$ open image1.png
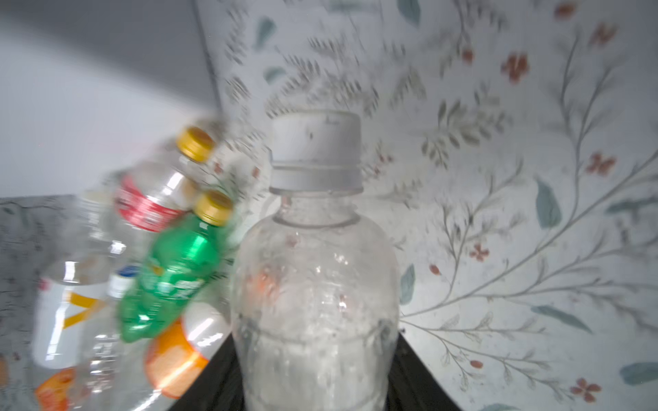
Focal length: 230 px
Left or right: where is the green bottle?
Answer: left
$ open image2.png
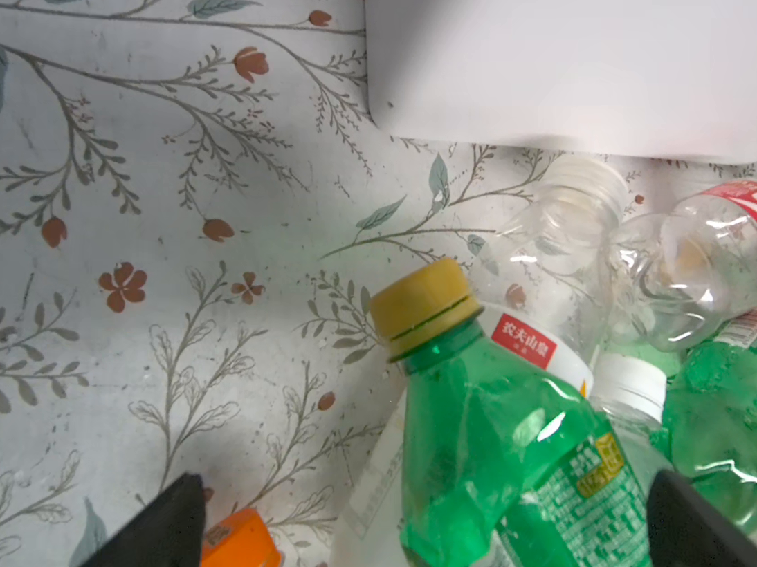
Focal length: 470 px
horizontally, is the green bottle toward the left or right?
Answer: right
